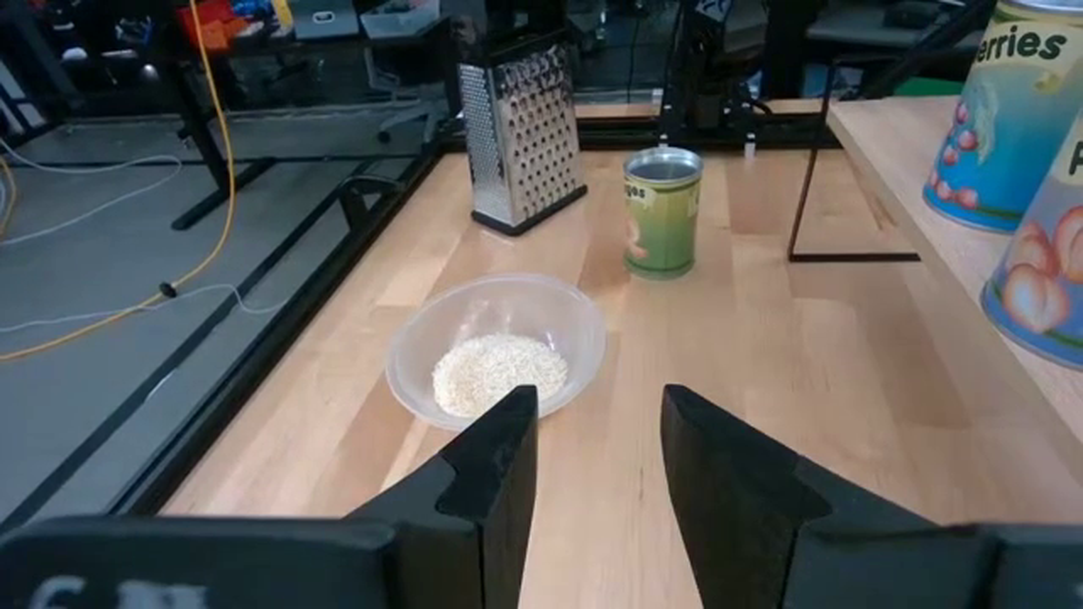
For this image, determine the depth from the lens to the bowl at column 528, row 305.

Its depth is about 45.1 centimeters.

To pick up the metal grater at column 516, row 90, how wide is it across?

Just about 12.1 centimeters.

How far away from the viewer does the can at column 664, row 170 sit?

Somewhere near 48.2 centimeters.

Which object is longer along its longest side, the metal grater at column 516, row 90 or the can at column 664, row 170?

The metal grater is the larger one.

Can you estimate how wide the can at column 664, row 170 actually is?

Just about 5.8 centimeters.

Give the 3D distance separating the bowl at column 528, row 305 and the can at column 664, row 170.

Around 17.1 centimeters.

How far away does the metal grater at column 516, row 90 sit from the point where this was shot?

Approximately 52.6 centimeters.

